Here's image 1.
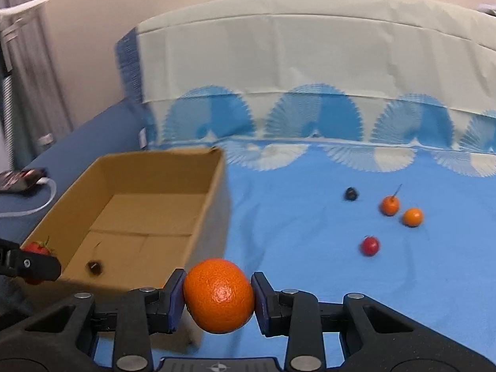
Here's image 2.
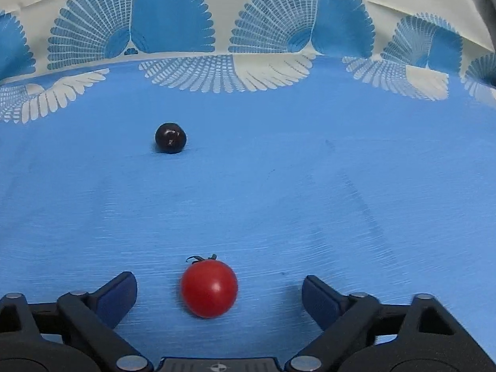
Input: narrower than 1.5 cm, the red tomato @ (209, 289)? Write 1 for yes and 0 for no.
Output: 0
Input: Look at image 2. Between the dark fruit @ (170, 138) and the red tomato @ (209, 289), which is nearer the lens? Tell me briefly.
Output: The red tomato, by the look of it.
